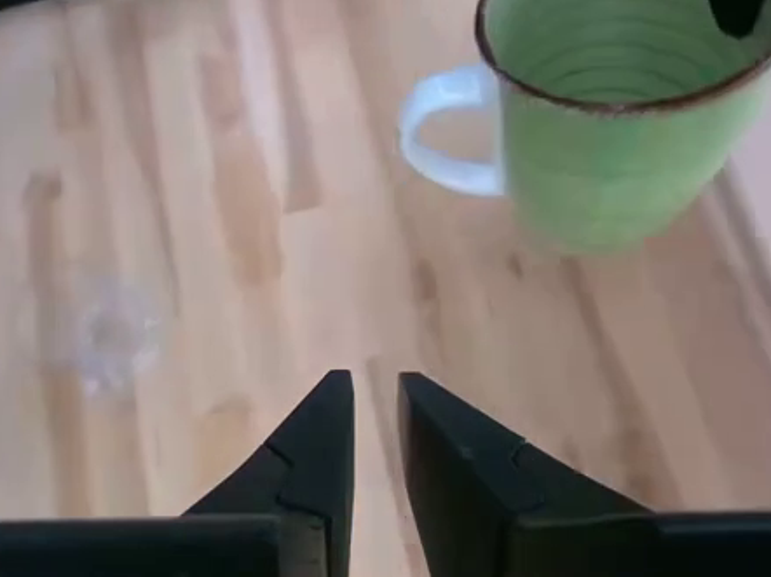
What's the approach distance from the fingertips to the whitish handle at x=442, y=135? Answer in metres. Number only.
0.384
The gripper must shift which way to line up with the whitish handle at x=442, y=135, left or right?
right
